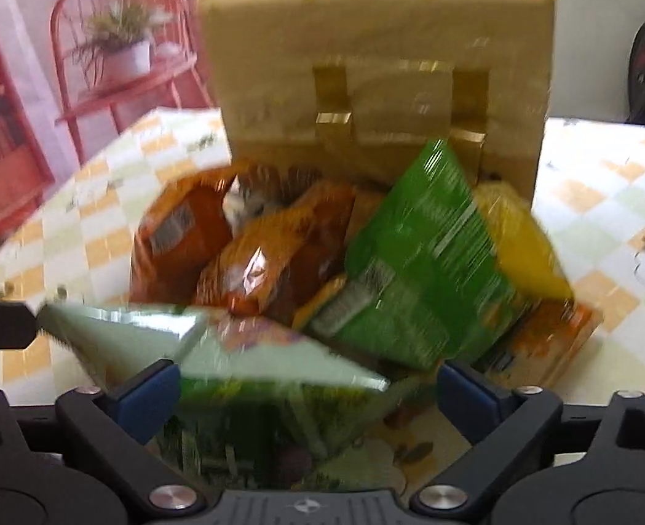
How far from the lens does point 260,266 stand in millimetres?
283

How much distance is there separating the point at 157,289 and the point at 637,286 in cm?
39.3

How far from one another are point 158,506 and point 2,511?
23mm

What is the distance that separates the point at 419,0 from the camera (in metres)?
0.288

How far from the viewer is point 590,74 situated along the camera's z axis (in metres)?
1.498

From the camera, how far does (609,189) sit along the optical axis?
0.444 meters

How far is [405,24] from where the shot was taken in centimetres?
30.4

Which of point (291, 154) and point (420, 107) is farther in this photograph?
point (291, 154)

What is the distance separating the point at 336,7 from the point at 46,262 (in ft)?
1.316

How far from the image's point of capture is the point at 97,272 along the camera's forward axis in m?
0.432

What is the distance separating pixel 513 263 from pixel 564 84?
66.96 inches

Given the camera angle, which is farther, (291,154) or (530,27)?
(291,154)

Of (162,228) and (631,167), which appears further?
(631,167)

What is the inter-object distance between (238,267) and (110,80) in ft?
3.470

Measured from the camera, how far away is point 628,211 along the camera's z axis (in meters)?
0.412

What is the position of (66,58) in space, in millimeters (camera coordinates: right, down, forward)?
(-644, -515, 946)

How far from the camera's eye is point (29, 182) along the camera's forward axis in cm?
100.3

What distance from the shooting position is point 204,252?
1.067ft

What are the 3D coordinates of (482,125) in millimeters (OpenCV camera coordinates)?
(128, -108, 339)

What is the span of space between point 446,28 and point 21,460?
1.122 feet

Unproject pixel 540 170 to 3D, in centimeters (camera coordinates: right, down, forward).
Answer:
(25.5, -10.5, 48.5)

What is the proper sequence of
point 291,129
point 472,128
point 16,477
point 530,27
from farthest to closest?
point 291,129
point 472,128
point 530,27
point 16,477

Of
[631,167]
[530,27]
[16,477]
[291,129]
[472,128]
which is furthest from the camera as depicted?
[631,167]
